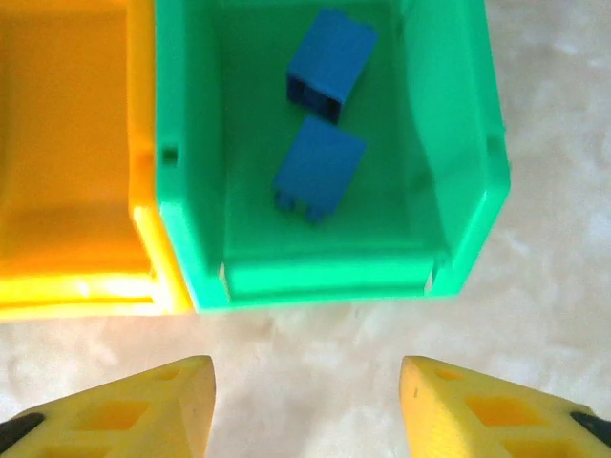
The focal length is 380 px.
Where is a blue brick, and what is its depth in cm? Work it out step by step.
Position in the image: (326, 67)
Endpoints: (306, 106), (350, 19)
Size in pixels = sqrt((350 - 306)^2 + (106 - 19)^2) = 97 px
Real size ≈ 4.6 cm
Depth = focal length * real size / size in pixels = 380 * 4.6 / 97 = 18.0 cm
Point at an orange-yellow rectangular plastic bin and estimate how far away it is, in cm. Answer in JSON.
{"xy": [86, 250], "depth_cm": 19.8}
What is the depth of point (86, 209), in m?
0.201
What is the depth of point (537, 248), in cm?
20.7
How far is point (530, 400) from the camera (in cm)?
6.8
